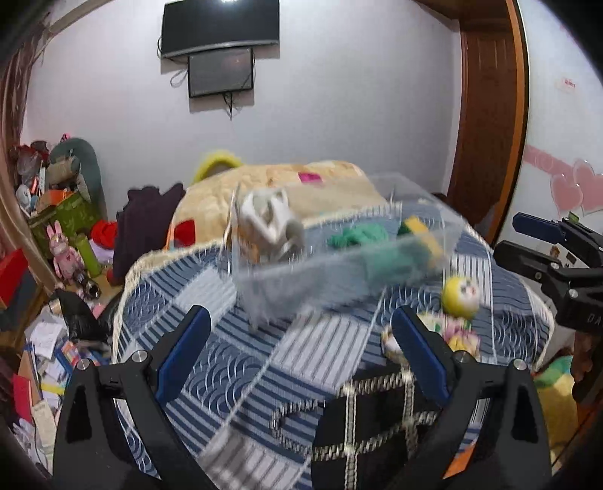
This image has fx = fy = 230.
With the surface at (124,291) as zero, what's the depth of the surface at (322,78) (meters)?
0.98
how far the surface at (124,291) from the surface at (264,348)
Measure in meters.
0.25
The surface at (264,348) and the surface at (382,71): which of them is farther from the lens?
surface at (382,71)
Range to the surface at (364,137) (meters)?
1.58
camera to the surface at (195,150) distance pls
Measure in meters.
1.29
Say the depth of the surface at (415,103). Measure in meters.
1.51
